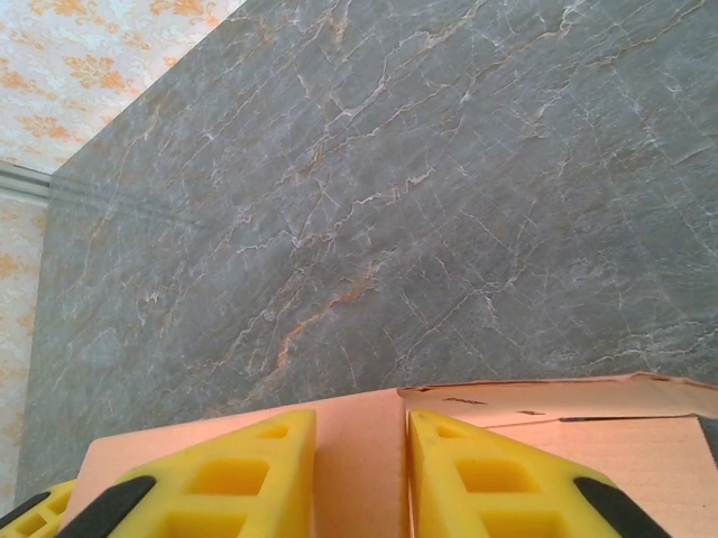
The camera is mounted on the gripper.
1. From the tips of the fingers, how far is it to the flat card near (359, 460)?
8 mm
